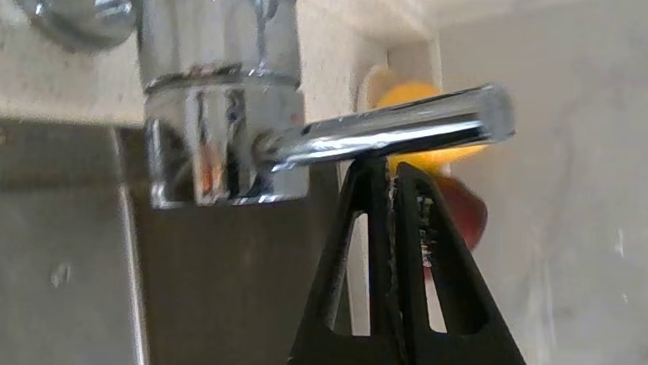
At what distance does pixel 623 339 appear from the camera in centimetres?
45.8

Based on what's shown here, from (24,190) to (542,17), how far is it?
45.3 cm

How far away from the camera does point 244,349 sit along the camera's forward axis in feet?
1.507

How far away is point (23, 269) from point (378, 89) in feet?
1.041

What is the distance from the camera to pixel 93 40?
19.3 cm

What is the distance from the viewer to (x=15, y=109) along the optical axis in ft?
0.570

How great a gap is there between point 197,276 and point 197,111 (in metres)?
0.352

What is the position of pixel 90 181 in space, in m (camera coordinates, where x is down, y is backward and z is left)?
(-0.001, -0.460, 0.194)

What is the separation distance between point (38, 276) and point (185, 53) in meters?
0.347

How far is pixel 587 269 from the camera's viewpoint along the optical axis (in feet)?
1.544

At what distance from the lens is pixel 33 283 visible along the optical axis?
420 mm

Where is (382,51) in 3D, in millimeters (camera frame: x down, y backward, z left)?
(-117, -491, -53)

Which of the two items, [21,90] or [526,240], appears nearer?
[21,90]

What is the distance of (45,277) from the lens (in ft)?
1.414

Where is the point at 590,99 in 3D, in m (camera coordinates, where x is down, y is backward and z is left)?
(-0.072, -0.474, -0.232)

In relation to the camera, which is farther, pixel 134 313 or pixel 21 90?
pixel 134 313

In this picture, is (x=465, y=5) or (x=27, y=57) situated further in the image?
(x=465, y=5)

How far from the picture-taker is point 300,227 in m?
0.447

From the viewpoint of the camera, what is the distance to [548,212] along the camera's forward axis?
484 millimetres

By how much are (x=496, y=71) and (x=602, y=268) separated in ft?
0.645

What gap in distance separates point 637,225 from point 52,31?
45.5 cm
